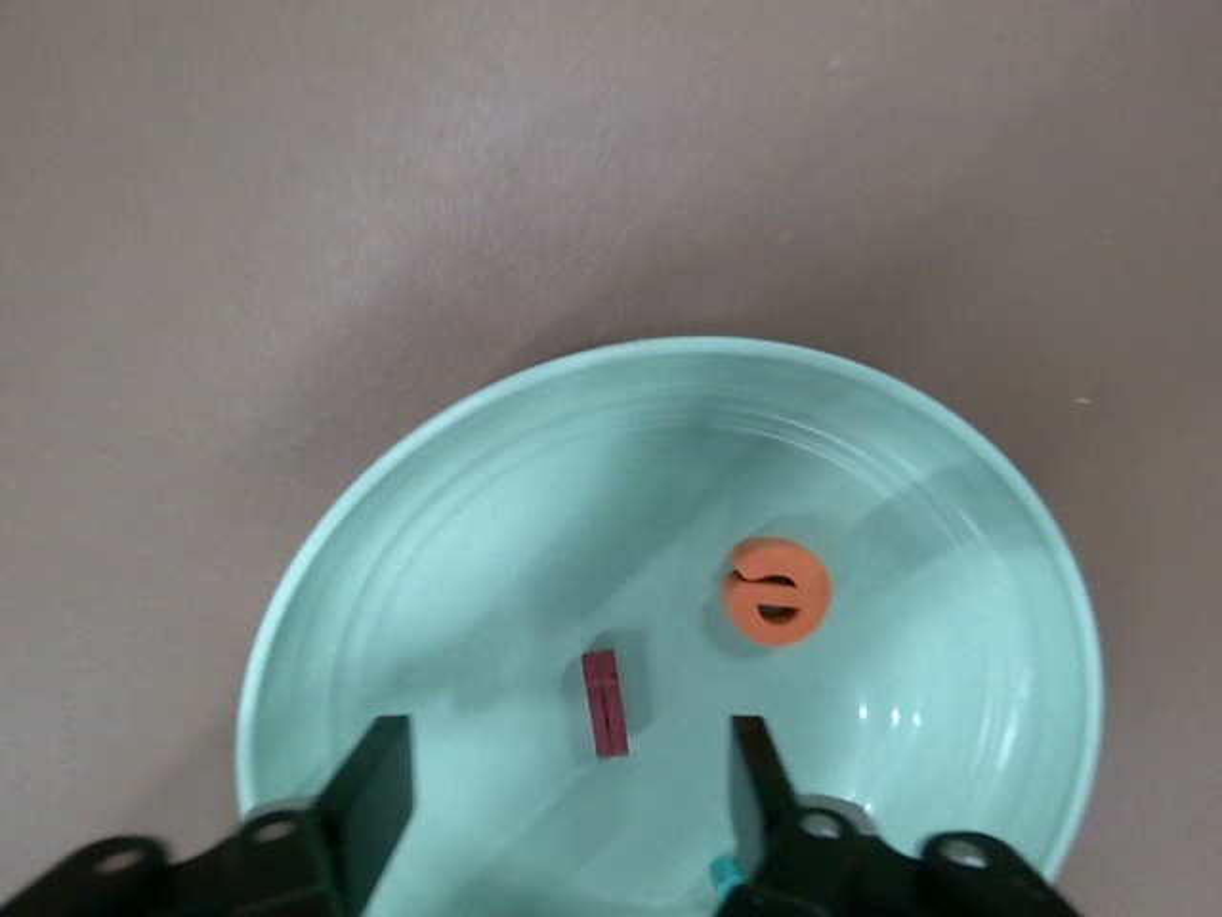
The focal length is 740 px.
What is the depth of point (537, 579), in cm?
17.6
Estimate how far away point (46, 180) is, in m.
0.155
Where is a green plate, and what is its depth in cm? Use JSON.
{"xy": [478, 516], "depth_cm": 16.7}
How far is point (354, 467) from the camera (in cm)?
17.3
